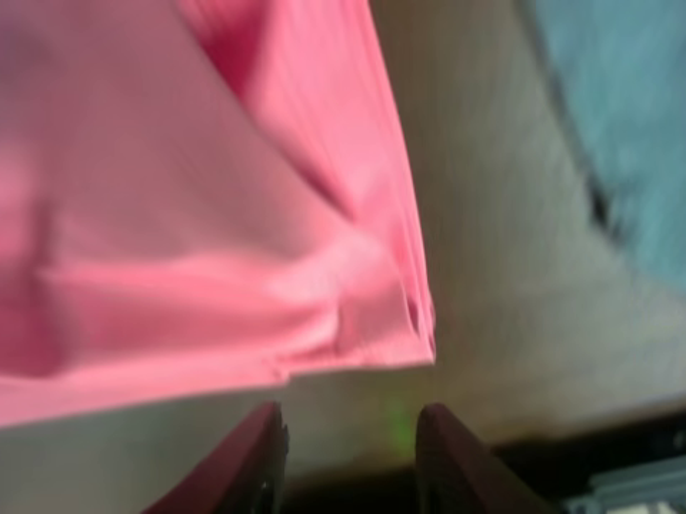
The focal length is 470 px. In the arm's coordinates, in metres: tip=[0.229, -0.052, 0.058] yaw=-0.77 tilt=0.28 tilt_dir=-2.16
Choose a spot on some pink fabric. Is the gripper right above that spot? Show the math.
Pink fabric: pixel (160, 244)
Where the gripper would land: (339, 242)
Offset right in the picture ≈ -0.055 m
Offset up in the picture ≈ -0.002 m
Picture right, in the arm's axes = (cos(yaw), sin(yaw)) = (cos(-0.77), sin(-0.77)) = (0.718, -0.696)
Picture up, in the arm's axes = (-sin(yaw), cos(yaw)) = (0.696, 0.718)
Move = offset right × picture right + offset up × picture up = -0.055 × (0.718, -0.696) + (-0.002) × (0.696, 0.718) = (-0.041, 0.037) m
New position = tip + move = (0.229, -0.052) + (-0.041, 0.037) = (0.188, -0.015) m
Length of the move = √((-0.041)² + 0.037²) = 0.055 m
Lined up (within 0.02 m)? 0.055 ≥ 0.02, so no
